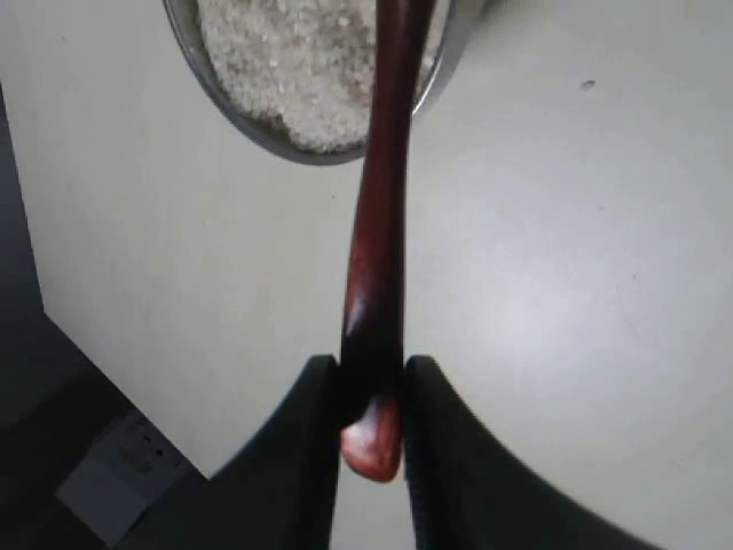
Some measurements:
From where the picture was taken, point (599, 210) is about 23 centimeters away.
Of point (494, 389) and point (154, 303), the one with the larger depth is point (154, 303).
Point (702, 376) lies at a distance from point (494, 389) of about 11 centimeters.
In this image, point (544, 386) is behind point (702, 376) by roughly 5 centimeters.
